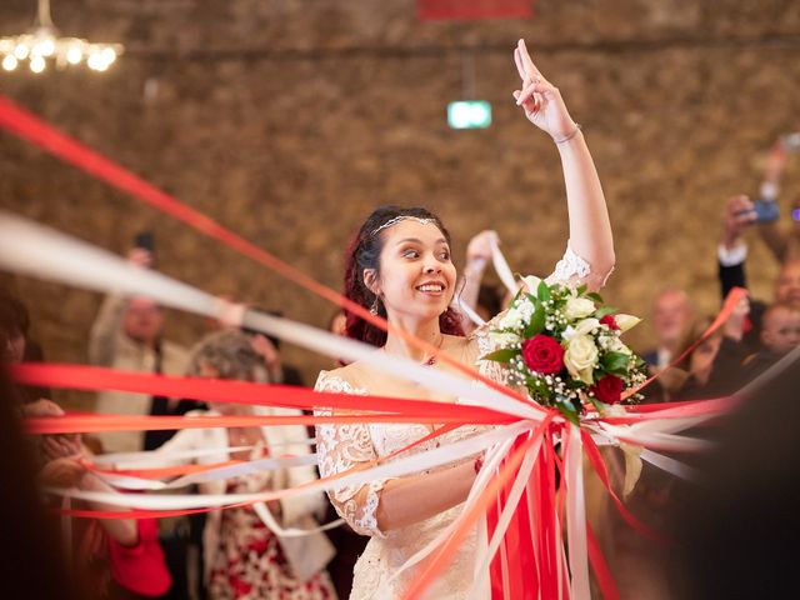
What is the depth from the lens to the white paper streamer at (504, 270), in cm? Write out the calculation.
Opposite edges: (491, 241), (515, 294)
Real size across the line of sight ≈ 19.1 cm
Size in pixels = √((515 − 491)² + (294 − 241)²) = 58 px
Focal length ≈ 1160 px
Distance = focal length × real size / size in pixels = 1160 × 19.1 / 58 = 382.0 cm
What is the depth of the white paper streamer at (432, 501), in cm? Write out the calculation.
Opposite edges: (514, 459), (404, 599)
Real size across the line of sight ≈ 39.7 cm
Size in pixels = √((514 − 404)² + (599 − 459)²) = 178 px
Distance = focal length × real size / size in pixels = 1160 × 39.7 / 178 = 258.7 cm
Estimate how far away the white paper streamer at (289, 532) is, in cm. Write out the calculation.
Opposite edges: (252, 504), (342, 524)
Real size across the line of sight ≈ 36.6 cm
Size in pixels = √((342 − 252)² + (524 − 504)²) = 92 px
Distance = focal length × real size / size in pixels = 1160 × 36.6 / 92 = 461.5 cm
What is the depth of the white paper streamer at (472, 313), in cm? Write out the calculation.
Opposite edges: (455, 298), (482, 326)
Real size across the line of sight ≈ 10.9 cm
Size in pixels = √((482 − 455)² + (326 − 298)²) = 39 px
Distance = focal length × real size / size in pixels = 1160 × 10.9 / 39 = 324.2 cm
